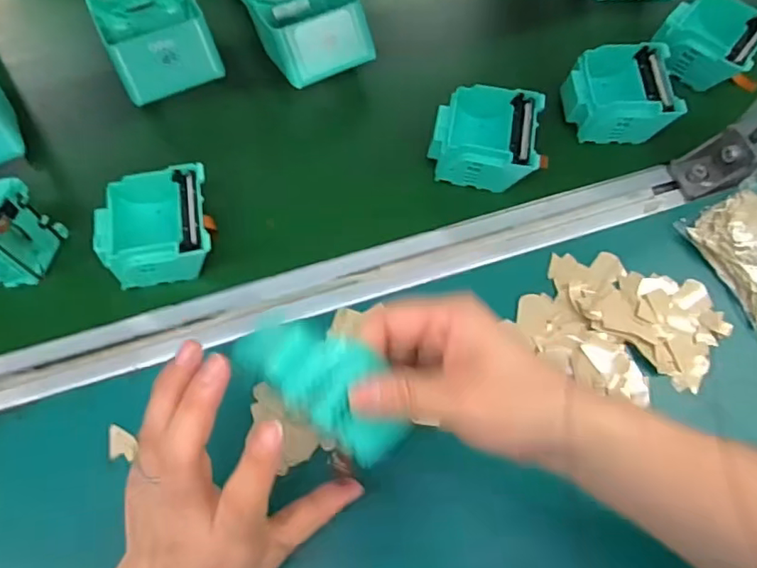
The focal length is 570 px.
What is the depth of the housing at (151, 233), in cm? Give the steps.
Opposite edges: (151, 171), (151, 286)
True size ≈ 8.3 cm
Apparent size = 286 - 171 = 115 px
Depth = focal length · true size / apparent size = 570 · 8.3 / 115 = 41.1 cm
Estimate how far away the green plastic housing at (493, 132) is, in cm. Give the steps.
Opposite edges: (427, 156), (541, 156)
True size ≈ 9.1 cm
Apparent size = 541 - 427 = 114 px
Depth = focal length · true size / apparent size = 570 · 9.1 / 114 = 45.5 cm
